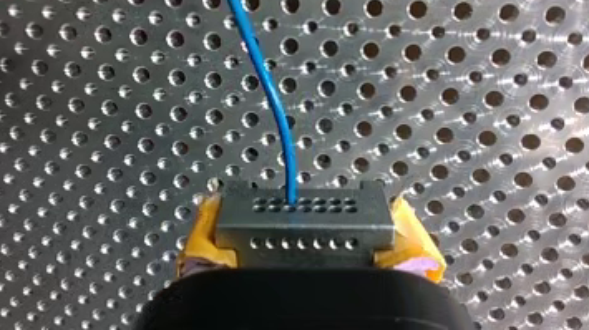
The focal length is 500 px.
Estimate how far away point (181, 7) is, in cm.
25.3
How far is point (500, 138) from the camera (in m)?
0.247
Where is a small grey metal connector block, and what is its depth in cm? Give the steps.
Location: (326, 232)
Edges: (218, 223), (392, 223)
Size in pixels = 392 − 218 = 174 px
True size ≈ 4.1 cm
Distance = focal length × true size / size in pixels = 500 × 4.1 / 174 = 11.8 cm
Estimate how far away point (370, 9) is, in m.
0.241
